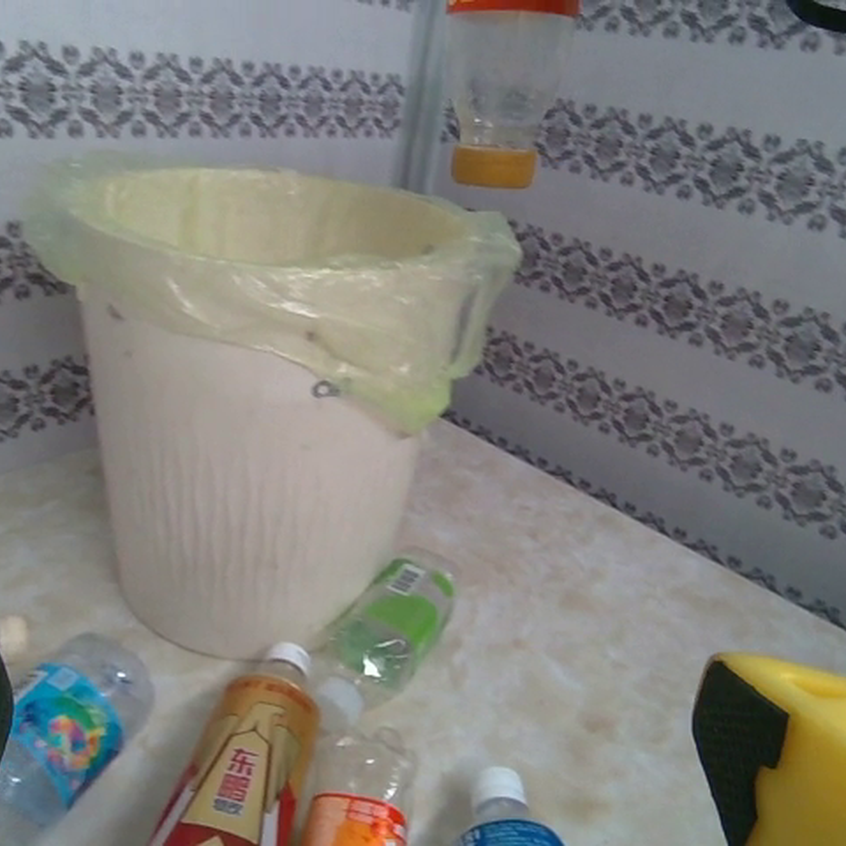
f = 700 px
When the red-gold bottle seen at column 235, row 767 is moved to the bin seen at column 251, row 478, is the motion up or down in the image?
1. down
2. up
2.
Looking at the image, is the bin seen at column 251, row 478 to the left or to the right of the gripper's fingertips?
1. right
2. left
2.
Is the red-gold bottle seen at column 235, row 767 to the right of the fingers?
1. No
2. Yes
1.
